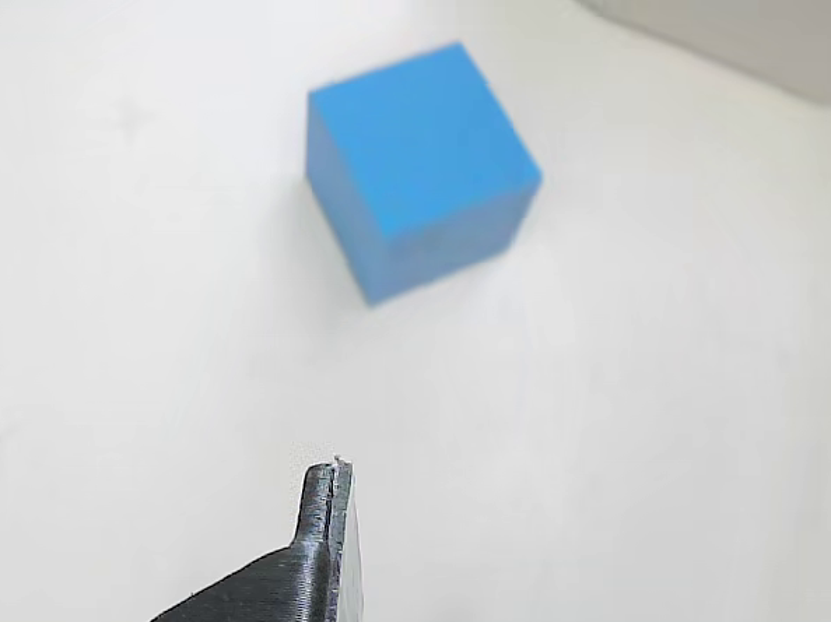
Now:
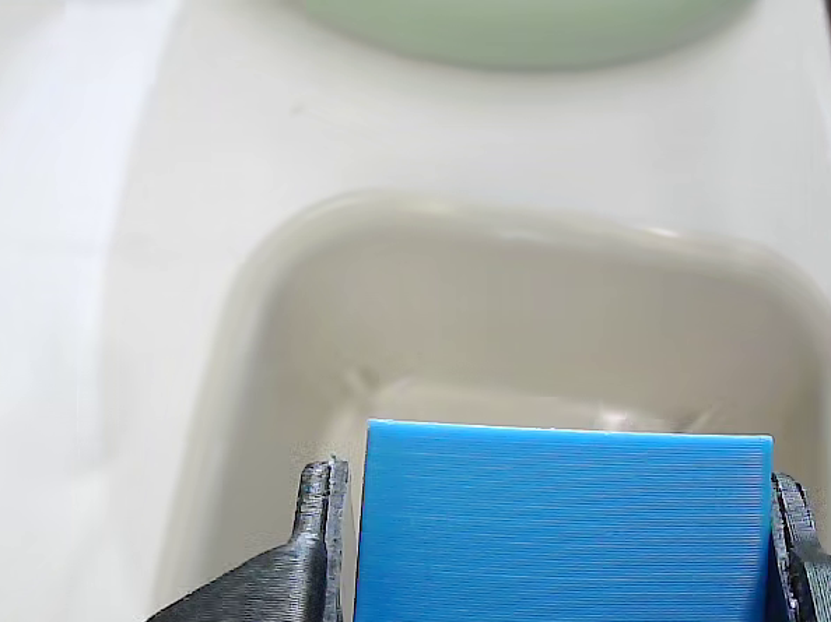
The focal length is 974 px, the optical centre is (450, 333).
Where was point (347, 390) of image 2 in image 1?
out of view
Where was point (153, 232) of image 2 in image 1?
out of view
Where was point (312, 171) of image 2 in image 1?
out of view
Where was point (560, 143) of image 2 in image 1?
out of view
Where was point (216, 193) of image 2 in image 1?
out of view
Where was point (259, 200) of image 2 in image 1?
out of view
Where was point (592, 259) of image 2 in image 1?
out of view
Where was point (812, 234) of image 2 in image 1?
out of view
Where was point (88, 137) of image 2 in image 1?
out of view
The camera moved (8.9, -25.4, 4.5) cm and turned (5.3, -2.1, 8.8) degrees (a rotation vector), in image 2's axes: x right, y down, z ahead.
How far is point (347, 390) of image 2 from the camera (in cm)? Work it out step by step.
Same point in image 1: out of view, so can't triangulate
Depth ≈ 33.7 cm
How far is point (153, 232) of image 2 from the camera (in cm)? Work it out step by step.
Same point in image 1: out of view, so can't triangulate
Depth ≈ 36.8 cm
